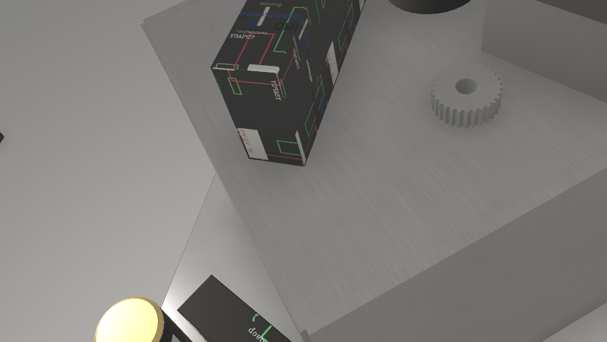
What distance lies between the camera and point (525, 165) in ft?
1.088

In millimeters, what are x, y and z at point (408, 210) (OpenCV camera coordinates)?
(61, 23, 328)

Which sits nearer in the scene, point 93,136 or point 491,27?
point 491,27

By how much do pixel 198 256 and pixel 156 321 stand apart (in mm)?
181

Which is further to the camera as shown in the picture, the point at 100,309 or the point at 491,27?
the point at 100,309

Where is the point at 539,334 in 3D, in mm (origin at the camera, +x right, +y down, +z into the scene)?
(223, 154, 532)

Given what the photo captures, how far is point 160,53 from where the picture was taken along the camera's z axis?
0.456 m

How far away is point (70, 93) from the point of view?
2.169 meters

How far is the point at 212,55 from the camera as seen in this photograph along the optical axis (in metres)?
0.442

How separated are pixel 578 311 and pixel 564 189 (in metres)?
0.278

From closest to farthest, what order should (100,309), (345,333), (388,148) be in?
(345,333) < (388,148) < (100,309)

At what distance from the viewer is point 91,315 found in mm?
1574

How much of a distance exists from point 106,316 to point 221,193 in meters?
0.252

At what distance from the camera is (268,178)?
36.0 centimetres

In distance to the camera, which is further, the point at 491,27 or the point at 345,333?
the point at 491,27

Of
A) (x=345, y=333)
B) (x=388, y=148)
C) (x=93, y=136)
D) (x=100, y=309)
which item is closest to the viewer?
(x=345, y=333)

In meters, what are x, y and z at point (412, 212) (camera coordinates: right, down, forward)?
(0.063, 0.024, 0.327)

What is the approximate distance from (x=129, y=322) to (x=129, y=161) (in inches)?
57.40

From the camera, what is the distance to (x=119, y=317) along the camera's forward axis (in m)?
0.518

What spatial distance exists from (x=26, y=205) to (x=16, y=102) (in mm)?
538

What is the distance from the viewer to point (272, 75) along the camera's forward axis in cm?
29.8

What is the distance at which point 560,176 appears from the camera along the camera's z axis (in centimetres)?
32.3

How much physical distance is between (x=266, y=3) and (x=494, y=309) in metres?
0.268
